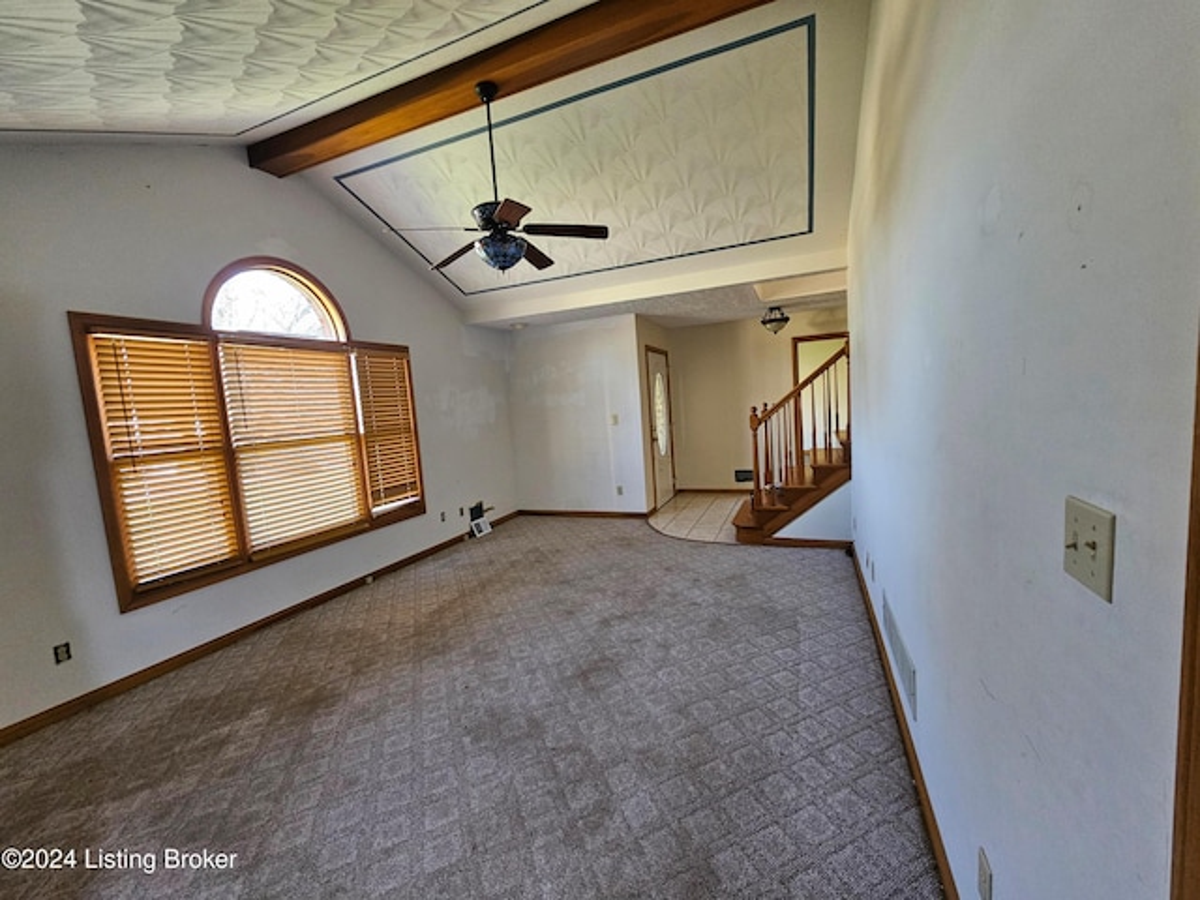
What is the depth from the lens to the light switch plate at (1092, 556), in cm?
69.0
